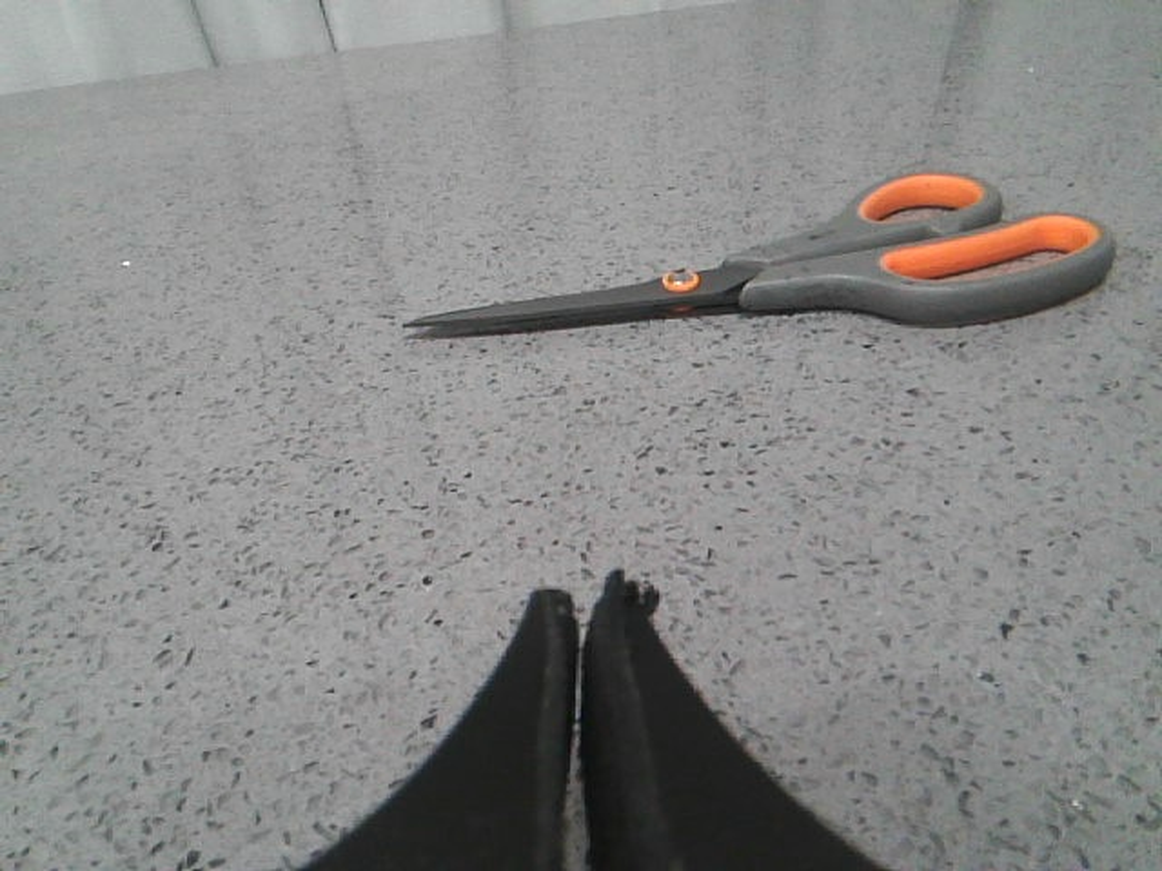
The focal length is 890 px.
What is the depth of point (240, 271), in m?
0.311
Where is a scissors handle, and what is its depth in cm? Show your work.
Pixel: (977, 276)
Endpoints: (791, 311), (1113, 249)
Apparent size = sqrt((1113 - 791)^2 + (311 - 249)^2) = 328 px
Real size: about 8.8 cm
Distance from the camera = focal length * real size / apparent size = 890 * 8.8 / 328 = 23.9 cm
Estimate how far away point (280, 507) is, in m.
0.206
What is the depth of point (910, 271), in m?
0.253
